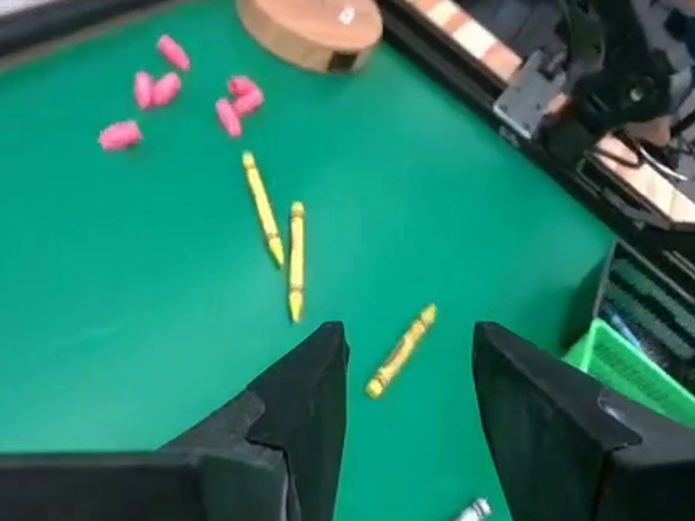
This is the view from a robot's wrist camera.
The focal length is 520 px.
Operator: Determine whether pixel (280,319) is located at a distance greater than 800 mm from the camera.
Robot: no
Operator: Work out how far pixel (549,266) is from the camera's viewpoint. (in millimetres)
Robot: That's 494 mm.
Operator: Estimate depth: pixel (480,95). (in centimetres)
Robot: I'd say 56 cm.
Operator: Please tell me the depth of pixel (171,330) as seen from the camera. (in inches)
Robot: 12 in from the camera.
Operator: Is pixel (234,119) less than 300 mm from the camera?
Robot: no
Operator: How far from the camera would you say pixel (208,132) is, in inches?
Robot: It's 16 in away.
